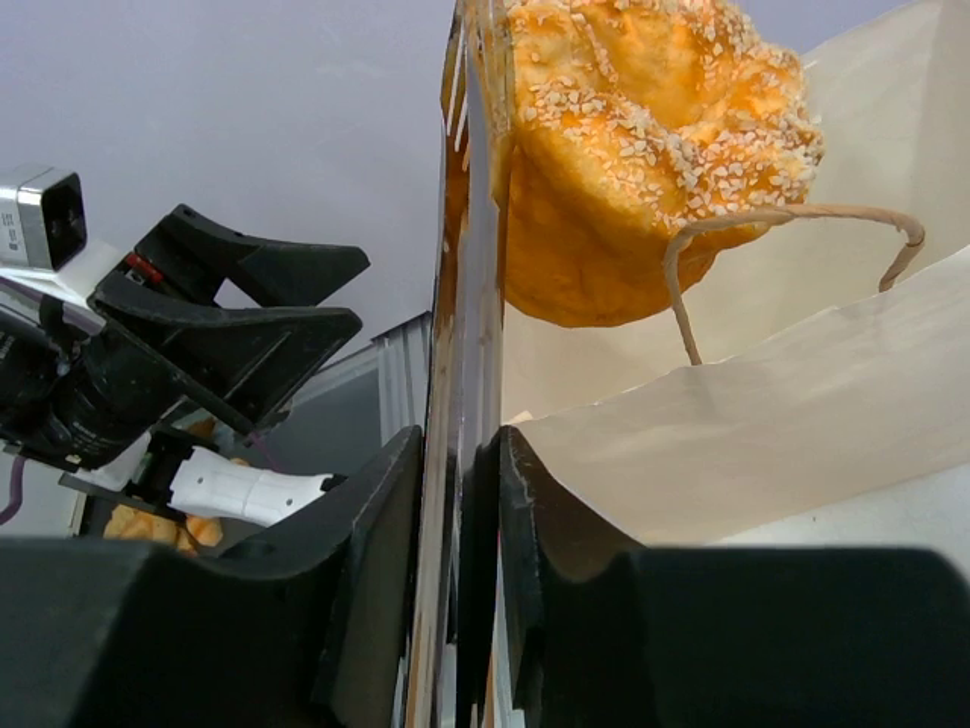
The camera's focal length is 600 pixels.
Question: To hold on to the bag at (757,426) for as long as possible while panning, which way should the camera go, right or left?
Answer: right

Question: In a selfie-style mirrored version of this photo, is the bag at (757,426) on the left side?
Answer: yes

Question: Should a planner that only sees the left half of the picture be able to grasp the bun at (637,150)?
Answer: no

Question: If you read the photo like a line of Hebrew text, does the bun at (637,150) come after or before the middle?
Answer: before

